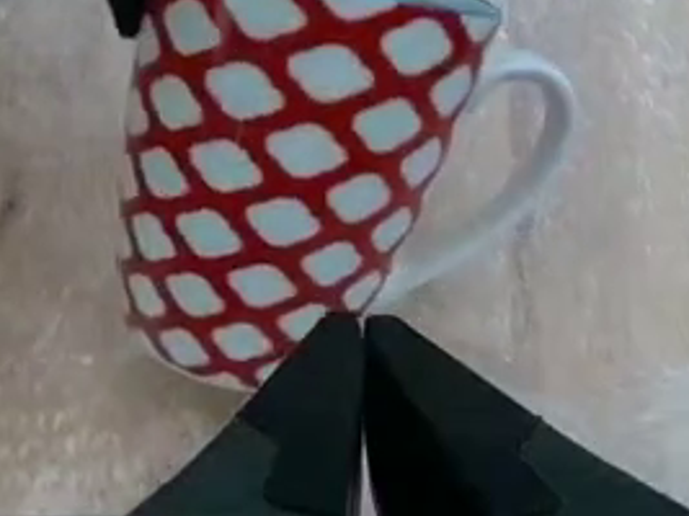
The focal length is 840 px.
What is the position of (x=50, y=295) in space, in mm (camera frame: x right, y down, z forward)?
(-97, 12, 270)

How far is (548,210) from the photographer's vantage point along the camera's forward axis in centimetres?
28.7

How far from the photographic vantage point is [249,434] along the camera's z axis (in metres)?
0.073

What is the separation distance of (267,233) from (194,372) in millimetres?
52

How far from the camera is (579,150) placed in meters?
0.298

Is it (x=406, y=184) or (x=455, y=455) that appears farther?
(x=406, y=184)

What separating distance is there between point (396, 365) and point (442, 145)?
4.64 inches

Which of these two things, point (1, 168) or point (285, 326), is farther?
point (1, 168)

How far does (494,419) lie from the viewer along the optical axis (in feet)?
0.252

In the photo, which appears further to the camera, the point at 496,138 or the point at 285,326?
the point at 496,138

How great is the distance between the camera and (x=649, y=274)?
0.277 metres

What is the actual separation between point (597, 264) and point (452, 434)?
0.715 ft

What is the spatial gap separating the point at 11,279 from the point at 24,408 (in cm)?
4.5

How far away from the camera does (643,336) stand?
268 millimetres

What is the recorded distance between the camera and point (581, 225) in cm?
28.5

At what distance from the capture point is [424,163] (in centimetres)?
19.9

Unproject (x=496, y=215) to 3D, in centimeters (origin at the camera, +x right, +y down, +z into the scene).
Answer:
(4.8, -1.4, 27.3)

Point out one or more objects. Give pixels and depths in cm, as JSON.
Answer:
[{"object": "mug", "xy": [298, 166], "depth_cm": 18.5}]
